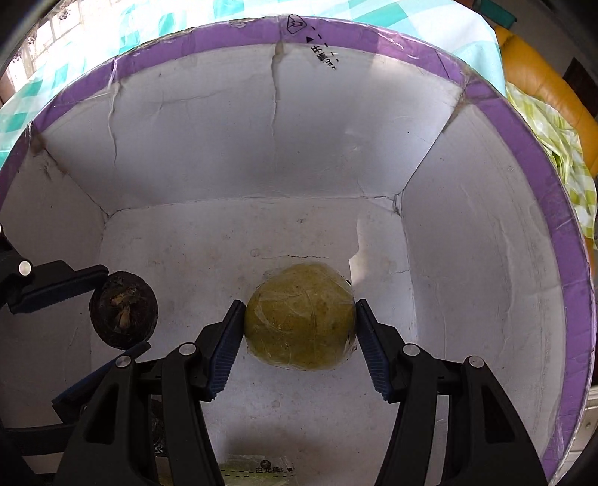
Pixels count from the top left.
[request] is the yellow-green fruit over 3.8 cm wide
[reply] Yes.
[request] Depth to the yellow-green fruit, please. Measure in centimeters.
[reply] The depth is 9.8 cm.
